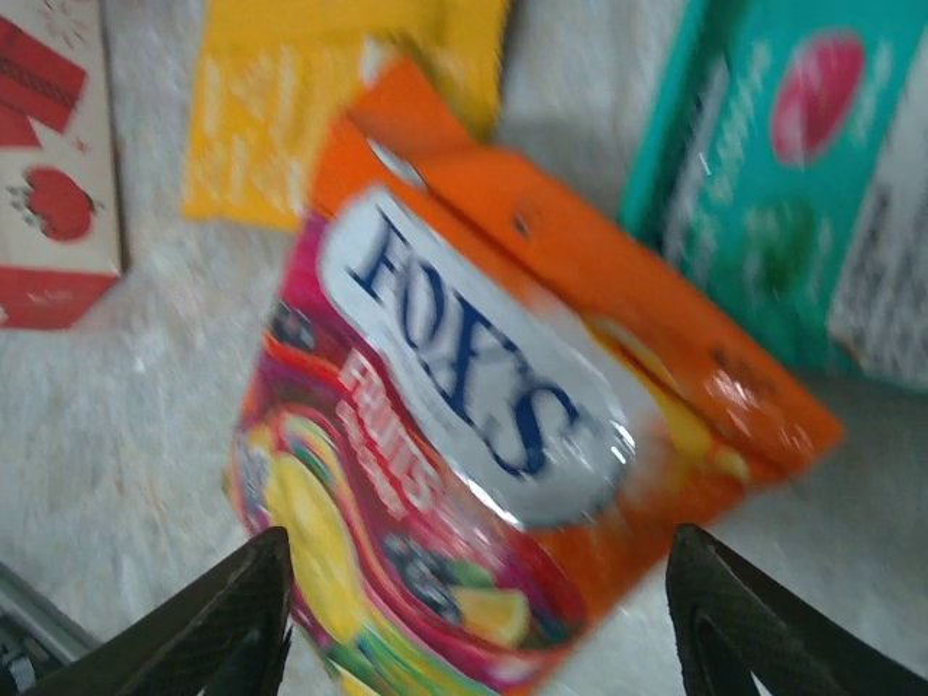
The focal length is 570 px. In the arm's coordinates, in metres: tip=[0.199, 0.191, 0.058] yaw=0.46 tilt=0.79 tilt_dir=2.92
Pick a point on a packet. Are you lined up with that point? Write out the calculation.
Packet: at (495, 402)
Spot straight below the gripper: (531, 533)
Offset right in the picture ≈ -0.007 m
Offset up in the picture ≈ 0.025 m
Picture right, in the arm's axes = (cos(yaw), sin(yaw)) = (cos(0.46), sin(0.46)) = (0.896, 0.444)
Picture up, in the arm's axes = (-sin(yaw), cos(yaw)) = (-0.444, 0.896)
Move = offset right × picture right + offset up × picture up = -0.007 × (0.896, 0.444) + 0.025 × (-0.444, 0.896) = (-0.017, 0.019) m
Goal = tip + move = (0.199, 0.191) + (-0.017, 0.019) = (0.182, 0.210) m
Length of the move = √((-0.017)² + 0.019²) = 0.025 m
Lined up (within 0.02 m)? 0.025 ≥ 0.02, so no
